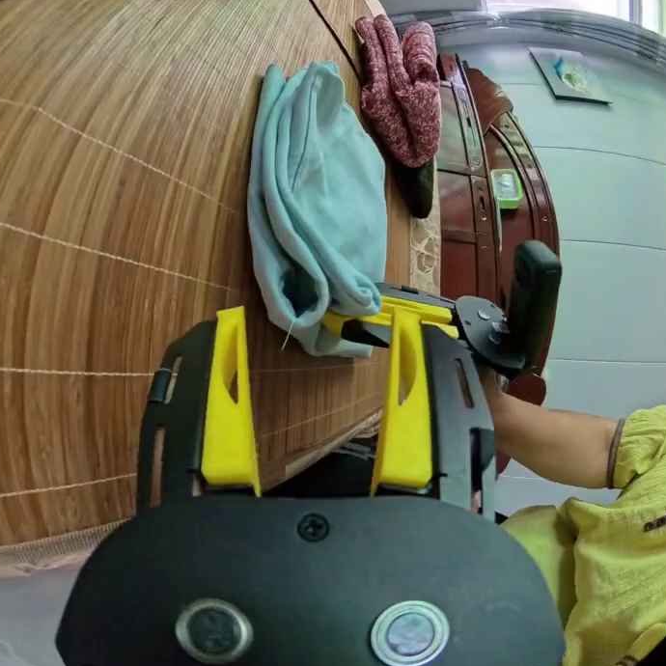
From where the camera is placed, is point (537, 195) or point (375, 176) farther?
point (537, 195)

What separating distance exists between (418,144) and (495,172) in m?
0.82

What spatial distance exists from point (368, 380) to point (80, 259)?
494mm

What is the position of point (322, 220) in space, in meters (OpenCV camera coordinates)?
(-0.009, -0.115, 0.264)

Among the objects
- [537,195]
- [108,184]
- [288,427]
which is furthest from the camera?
[537,195]

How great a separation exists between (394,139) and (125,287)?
652 mm

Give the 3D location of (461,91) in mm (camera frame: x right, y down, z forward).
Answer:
(750, -1309, 1043)

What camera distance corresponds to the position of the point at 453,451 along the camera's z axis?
6.9cm

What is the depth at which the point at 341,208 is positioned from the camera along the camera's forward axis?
291 mm

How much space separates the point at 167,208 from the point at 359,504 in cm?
19.5

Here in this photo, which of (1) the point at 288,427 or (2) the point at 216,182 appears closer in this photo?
(2) the point at 216,182

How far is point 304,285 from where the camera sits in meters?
0.23

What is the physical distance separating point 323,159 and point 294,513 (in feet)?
1.03

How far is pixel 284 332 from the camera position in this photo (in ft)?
0.91

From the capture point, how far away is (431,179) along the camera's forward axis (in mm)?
844

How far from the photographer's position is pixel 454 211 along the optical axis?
3.343 feet

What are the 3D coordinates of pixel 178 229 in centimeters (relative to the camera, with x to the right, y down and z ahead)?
(-10.7, -7.1, 16.1)

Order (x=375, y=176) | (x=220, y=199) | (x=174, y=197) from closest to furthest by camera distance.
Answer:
(x=174, y=197) → (x=220, y=199) → (x=375, y=176)

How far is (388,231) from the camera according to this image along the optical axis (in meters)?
0.66

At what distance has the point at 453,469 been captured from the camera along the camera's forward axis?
0.214ft

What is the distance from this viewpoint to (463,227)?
101.1cm

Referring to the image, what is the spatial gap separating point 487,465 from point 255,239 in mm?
211

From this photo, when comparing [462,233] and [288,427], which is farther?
[462,233]
